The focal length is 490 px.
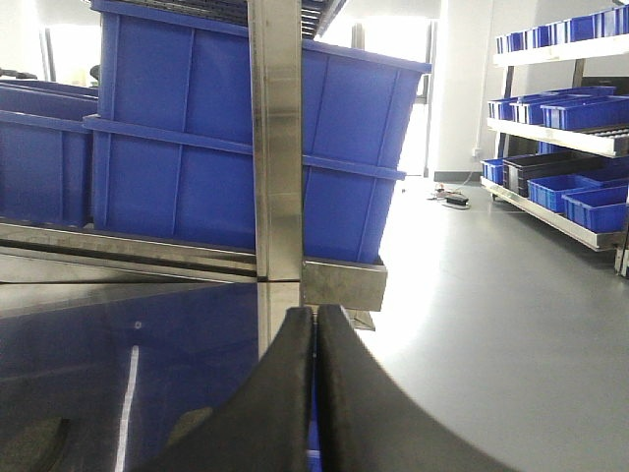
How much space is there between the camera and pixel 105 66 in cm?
67.2

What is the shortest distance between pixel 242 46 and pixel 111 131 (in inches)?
8.55

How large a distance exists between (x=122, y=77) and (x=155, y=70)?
0.05 m

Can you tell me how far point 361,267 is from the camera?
73.1 centimetres

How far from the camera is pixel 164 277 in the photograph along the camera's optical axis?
0.67 m

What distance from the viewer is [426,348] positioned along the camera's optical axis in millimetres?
2217

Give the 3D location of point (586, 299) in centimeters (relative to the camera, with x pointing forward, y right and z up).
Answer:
(268.1, 149.5, -43.3)

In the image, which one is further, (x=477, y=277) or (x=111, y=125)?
(x=477, y=277)

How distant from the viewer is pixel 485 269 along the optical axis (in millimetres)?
3081

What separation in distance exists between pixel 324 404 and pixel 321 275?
2.110 ft

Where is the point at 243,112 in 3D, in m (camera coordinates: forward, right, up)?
(0.698, -0.102, 0.156)

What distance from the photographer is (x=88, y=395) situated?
0.41 metres

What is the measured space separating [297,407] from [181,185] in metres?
0.68

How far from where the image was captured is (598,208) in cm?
305.8

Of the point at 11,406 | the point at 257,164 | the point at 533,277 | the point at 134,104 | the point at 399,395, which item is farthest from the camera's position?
the point at 533,277

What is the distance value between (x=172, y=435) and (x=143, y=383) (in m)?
0.08

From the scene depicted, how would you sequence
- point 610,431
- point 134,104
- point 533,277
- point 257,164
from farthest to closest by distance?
1. point 533,277
2. point 610,431
3. point 134,104
4. point 257,164

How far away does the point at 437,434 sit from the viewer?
0.07 metres

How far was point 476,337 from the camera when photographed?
2306 mm

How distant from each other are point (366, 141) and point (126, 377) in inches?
17.95

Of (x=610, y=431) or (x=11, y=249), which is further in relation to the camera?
(x=610, y=431)

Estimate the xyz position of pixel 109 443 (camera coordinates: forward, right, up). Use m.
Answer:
(0.357, -0.149, -0.163)

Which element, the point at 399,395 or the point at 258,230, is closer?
the point at 399,395
